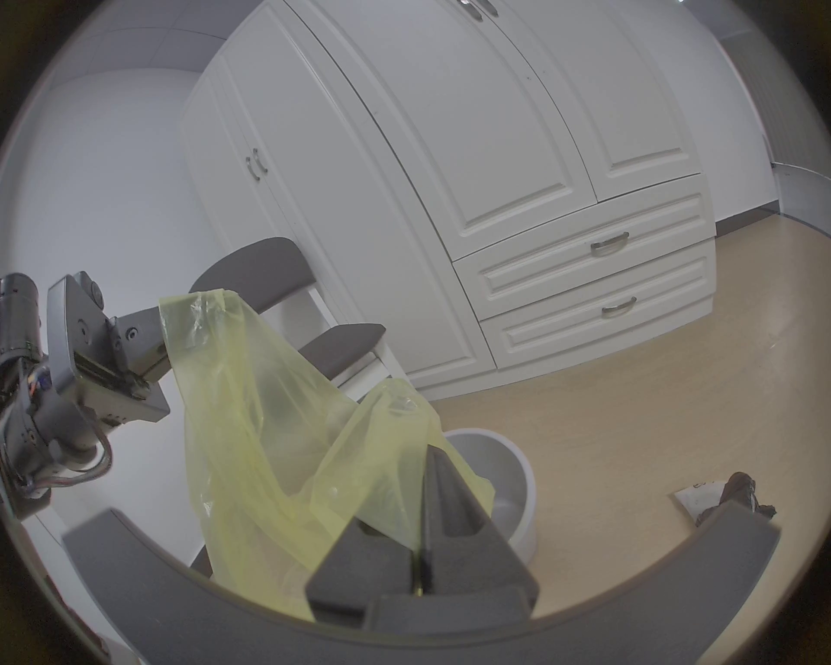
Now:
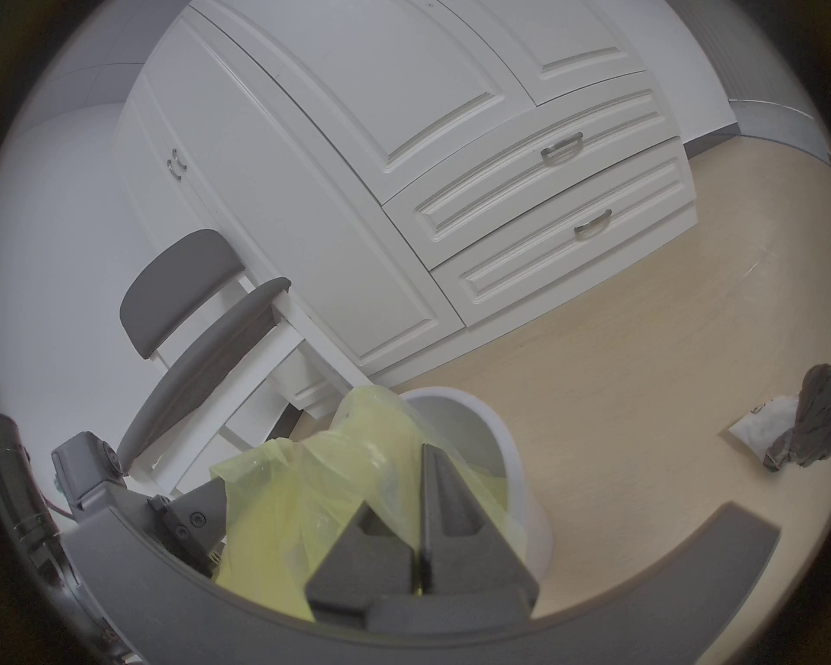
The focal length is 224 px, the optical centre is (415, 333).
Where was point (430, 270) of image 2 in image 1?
[479, 321]
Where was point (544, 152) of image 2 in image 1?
[594, 246]
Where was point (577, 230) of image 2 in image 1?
[604, 310]
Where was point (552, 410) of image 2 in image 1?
[552, 451]
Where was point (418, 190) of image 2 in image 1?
[485, 257]
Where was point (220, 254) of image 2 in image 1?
[295, 266]
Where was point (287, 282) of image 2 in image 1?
[382, 329]
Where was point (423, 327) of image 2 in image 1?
[462, 362]
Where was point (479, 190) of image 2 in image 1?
[534, 267]
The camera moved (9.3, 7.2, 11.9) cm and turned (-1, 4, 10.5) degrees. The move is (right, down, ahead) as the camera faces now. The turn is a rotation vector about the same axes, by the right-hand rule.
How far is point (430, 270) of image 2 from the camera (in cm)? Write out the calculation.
Match in image 1: (479, 321)
Lens distortion: small
With the camera's turn undone = (479, 321) rotated by (1, -4, -10.5) degrees = (459, 307)
Parallax in y = 307 - 270 = 37 px
Pixels from centre = 307 - 333 = -26 px
Depth = (focal length * move down - pixels from centre * move ahead) / parallax = (224 * 7.2 - (-26) * 11.9) / 37 = (1612.8 - (-309.4)) / 37 = 1922.2 / 37 = 52.0 cm
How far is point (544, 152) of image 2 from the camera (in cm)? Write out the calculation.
Match in image 1: (594, 246)
Lens distortion: too large to triangulate
Depth by eye ~ 33.7 cm
